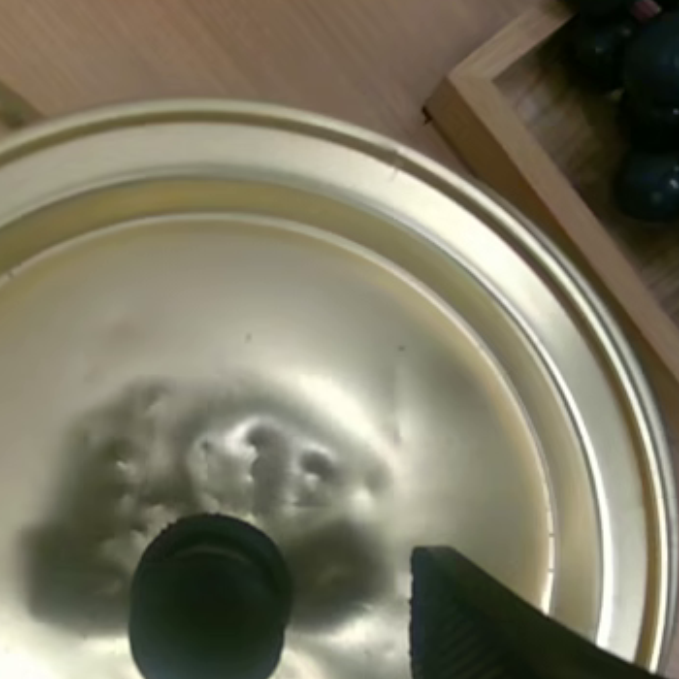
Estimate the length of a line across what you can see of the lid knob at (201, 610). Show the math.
Real size ≈ 2.5 cm
Edges: (130, 602), (288, 621)
Size in the image = √((288 - 130)² + (621 - 602)²) = 159 px
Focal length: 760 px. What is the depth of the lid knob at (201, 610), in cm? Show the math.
Depth = focal length · real size / size in the image = 760 · 2.5 / 159 = 11.9 cm
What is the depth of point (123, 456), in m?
0.14
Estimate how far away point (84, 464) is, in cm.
13.6
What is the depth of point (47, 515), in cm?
13.6
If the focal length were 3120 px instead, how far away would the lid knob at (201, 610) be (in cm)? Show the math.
Depth = focal length · real size / size in the image = 3120 · 2.5 / 159 = 49.1 cm
